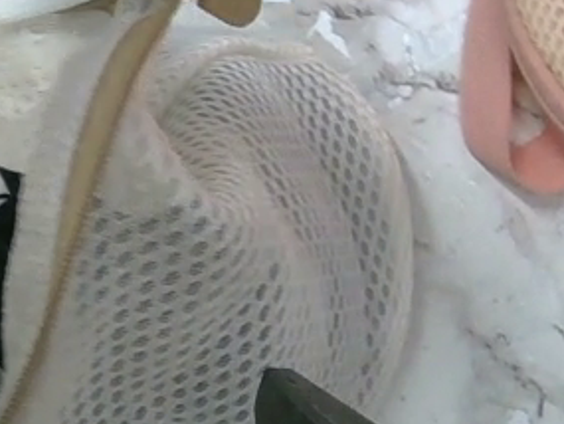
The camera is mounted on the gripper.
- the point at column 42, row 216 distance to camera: 5.1 inches
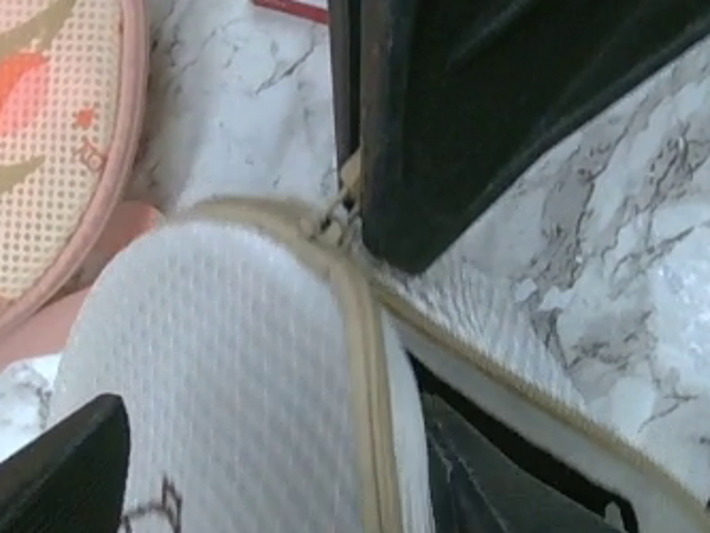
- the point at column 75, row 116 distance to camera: 10.7 inches
